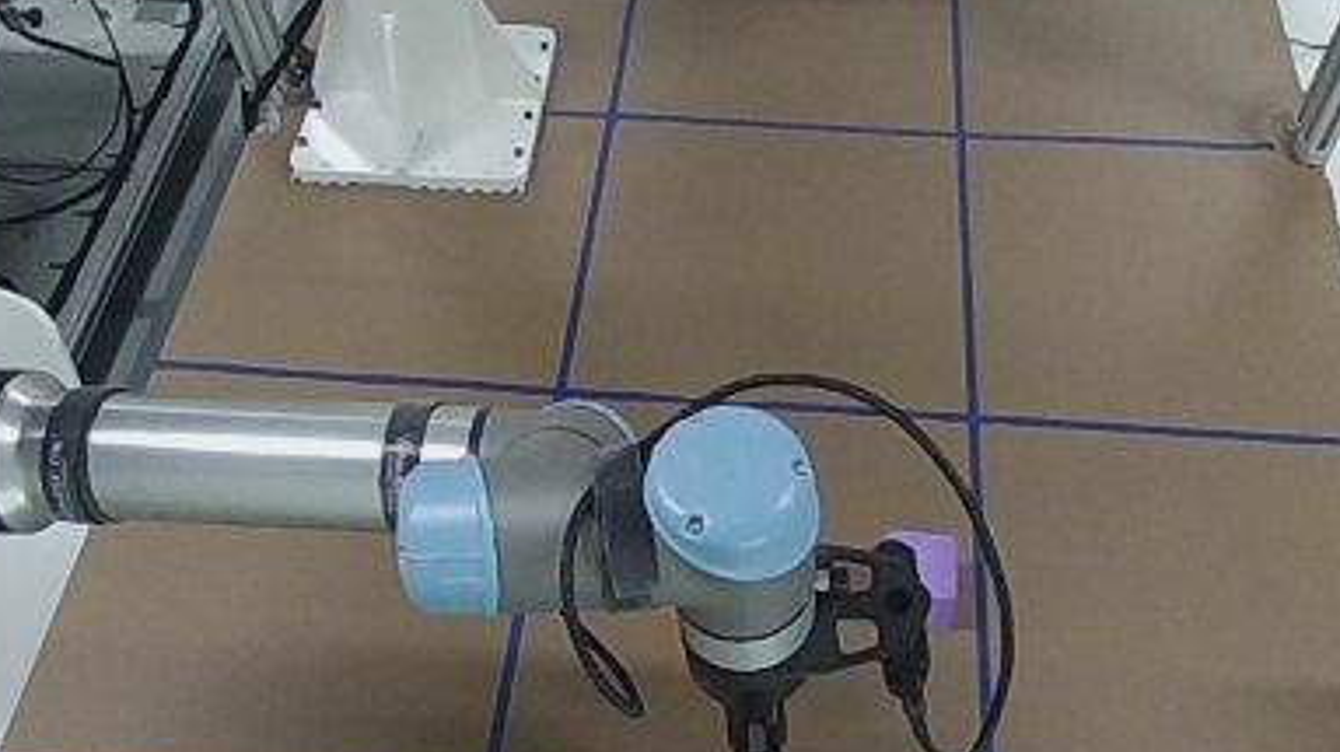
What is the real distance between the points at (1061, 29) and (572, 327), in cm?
73.4
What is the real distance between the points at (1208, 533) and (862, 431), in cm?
32.4
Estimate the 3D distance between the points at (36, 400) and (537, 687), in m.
0.476
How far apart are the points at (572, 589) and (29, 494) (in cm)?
34.7
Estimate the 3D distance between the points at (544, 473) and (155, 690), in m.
0.642
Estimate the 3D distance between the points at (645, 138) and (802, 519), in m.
0.968
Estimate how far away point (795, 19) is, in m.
1.574
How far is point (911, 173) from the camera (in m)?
1.429
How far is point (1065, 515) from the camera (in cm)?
117.1
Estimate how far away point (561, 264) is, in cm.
134.4
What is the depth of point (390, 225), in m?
1.371
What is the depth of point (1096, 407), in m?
1.241
